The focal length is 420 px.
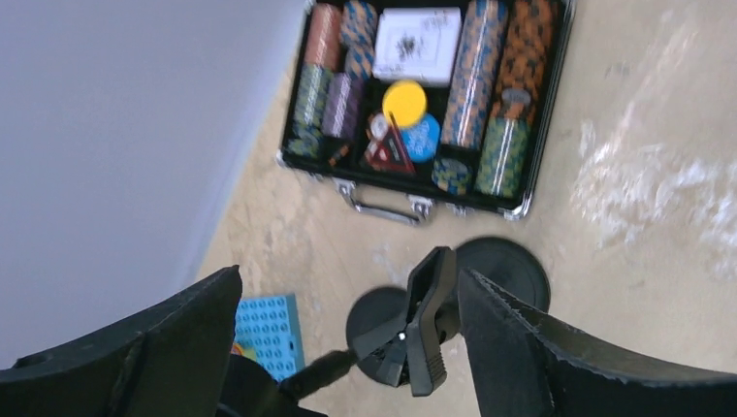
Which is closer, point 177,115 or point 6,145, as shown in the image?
point 6,145

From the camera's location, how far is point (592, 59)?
14.95 inches

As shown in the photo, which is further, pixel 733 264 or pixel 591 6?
pixel 591 6

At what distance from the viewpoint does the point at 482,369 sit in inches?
4.56

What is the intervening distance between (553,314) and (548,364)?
0.355 m

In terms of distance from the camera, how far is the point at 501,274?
40.3cm

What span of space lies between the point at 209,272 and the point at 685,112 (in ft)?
1.974

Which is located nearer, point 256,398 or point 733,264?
point 256,398

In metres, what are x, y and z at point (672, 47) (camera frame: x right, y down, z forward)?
(0.260, -0.138, 0.350)

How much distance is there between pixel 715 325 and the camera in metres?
0.332

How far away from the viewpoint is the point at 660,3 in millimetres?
354

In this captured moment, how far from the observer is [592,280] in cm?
37.6

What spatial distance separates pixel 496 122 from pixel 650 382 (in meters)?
0.352

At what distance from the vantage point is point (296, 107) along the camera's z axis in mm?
492

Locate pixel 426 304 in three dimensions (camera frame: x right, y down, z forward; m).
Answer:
(0.030, 0.049, 0.216)

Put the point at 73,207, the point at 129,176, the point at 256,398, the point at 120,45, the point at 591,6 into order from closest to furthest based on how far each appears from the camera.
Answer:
the point at 256,398 → the point at 591,6 → the point at 120,45 → the point at 73,207 → the point at 129,176

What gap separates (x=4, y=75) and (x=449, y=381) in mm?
515

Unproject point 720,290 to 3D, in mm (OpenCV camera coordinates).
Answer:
(284, 66, 331)

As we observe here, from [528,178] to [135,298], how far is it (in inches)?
22.44

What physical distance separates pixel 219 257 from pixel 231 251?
0.026 m

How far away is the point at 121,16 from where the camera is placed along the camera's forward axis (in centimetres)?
41.3

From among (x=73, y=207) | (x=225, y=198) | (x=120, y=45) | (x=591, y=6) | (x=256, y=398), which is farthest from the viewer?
(x=225, y=198)

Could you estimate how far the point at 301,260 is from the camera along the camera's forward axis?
540 mm
